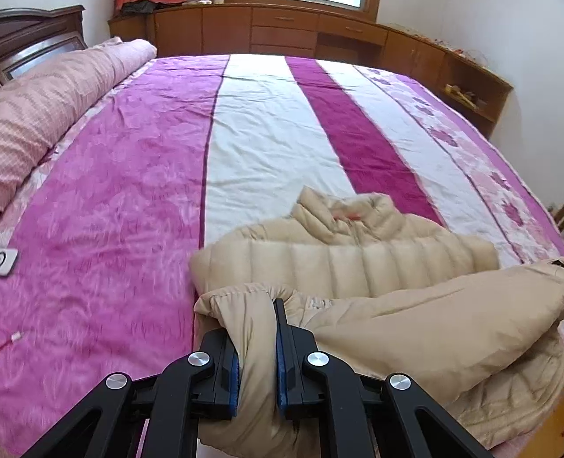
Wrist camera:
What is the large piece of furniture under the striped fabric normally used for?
Sleeping or resting
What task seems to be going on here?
Folding a jacket on a bed
Quick one: depth of the beige puffer jacket located at x=354, y=265? Measure in centimetres.
32.4 centimeters.
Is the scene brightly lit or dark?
Brightly lit
